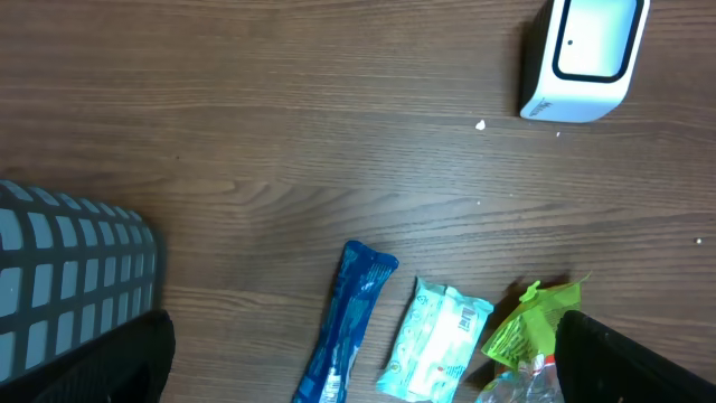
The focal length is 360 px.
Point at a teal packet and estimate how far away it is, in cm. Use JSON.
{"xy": [445, 317], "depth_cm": 37.3}
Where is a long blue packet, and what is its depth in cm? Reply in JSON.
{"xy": [369, 266], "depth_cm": 37.7}
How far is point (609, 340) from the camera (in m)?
0.070
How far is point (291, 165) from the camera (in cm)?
41.8
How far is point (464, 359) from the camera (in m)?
0.370
